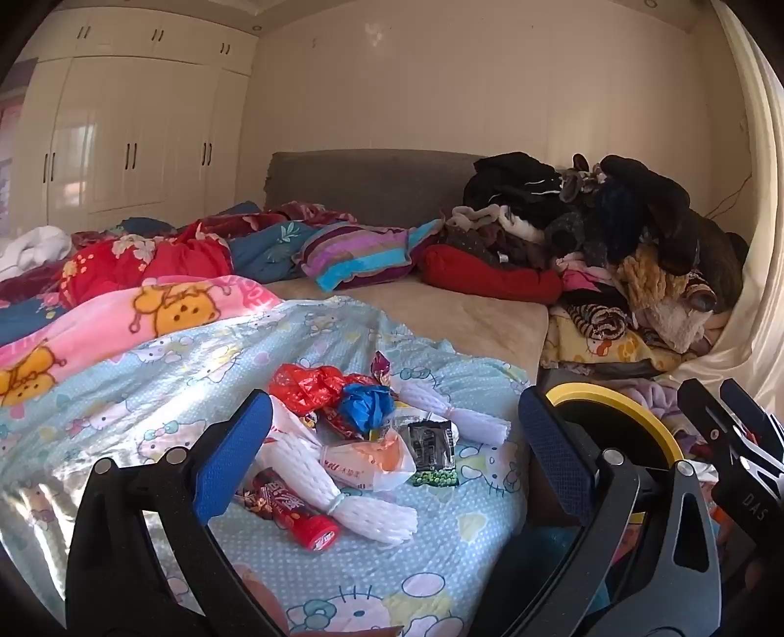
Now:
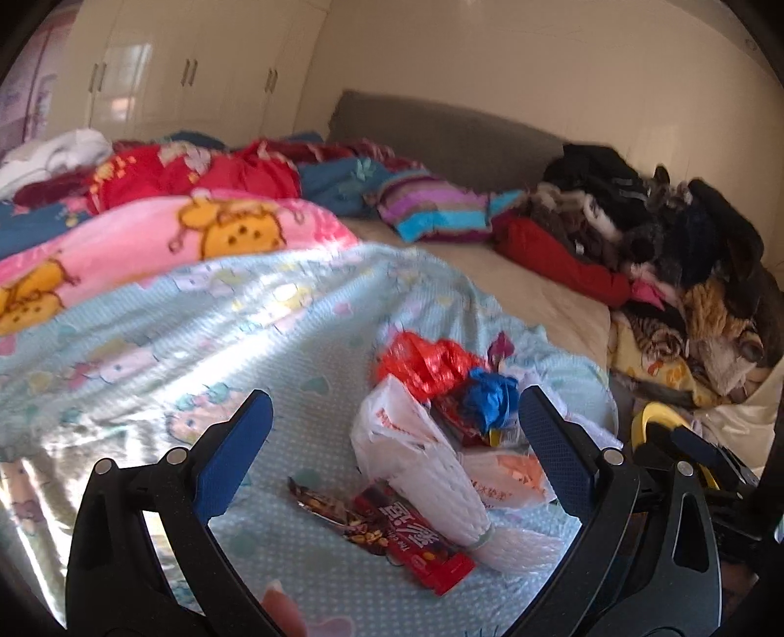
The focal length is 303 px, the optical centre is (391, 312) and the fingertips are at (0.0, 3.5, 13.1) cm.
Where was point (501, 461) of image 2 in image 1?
[355, 448]
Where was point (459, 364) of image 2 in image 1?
[331, 382]
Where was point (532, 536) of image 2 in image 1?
[381, 504]
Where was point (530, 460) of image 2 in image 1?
[389, 447]
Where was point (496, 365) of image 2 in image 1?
[378, 379]
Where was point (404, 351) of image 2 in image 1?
[285, 378]
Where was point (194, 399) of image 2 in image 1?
[155, 432]
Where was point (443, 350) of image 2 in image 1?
[316, 374]
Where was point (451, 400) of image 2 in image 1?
[334, 411]
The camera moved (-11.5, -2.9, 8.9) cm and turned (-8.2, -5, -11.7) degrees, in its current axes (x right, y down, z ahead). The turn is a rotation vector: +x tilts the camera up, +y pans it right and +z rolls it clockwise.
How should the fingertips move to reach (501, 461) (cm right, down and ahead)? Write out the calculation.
Match in image 1: (355, 448)
Lens distortion: too large to triangulate
Depth by eye ~ 19.4 cm
Right of the camera ~ 8.1 cm
Down from the camera ~ 11.1 cm
Offset = (right, down, depth) - fingertips = (8.1, 11.1, 19.4) - (0.0, 3.5, 13.1) = (8.1, 7.6, 6.3) cm
Would closing now pinch that exact spot? no
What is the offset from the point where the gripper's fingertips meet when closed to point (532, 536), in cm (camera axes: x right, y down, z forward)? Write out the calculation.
Match in image 1: (381, 504)
Lens distortion: too large to triangulate
Depth by eye ~ 14.6 cm
Right of the camera ~ 9.6 cm
Down from the camera ~ 15.3 cm
Offset = (right, down, depth) - fingertips = (9.6, 15.3, 14.6) - (0.0, 3.5, 13.1) = (9.6, 11.8, 1.5) cm
Would closing now pinch that exact spot? no
